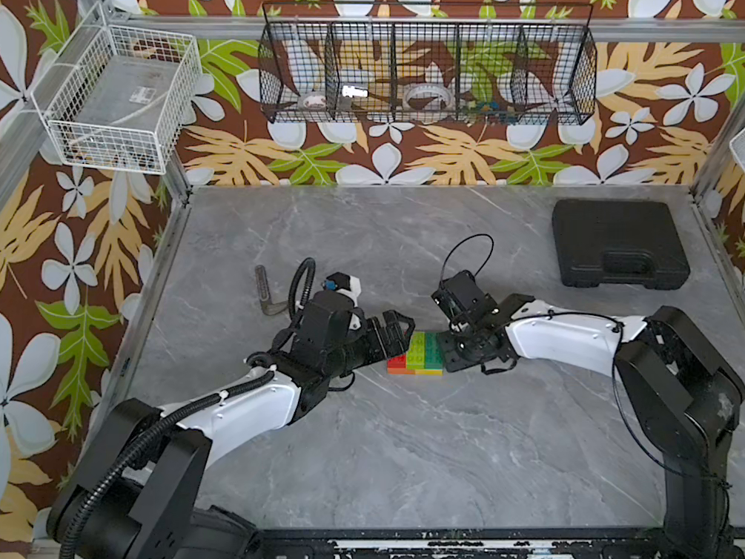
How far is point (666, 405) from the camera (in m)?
0.505
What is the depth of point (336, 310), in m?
0.701
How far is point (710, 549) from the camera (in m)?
0.631
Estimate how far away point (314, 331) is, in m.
0.694
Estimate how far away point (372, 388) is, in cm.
93.5
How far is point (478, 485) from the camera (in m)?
0.836
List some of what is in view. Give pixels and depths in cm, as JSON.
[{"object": "black plastic tool case", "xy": [596, 248], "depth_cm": 106.8}]
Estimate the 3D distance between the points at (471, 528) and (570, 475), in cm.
17.5
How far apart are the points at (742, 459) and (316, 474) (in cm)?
67.6
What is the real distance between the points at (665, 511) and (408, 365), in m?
0.437
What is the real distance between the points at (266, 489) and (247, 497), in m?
0.029
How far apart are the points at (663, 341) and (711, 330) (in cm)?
53.1
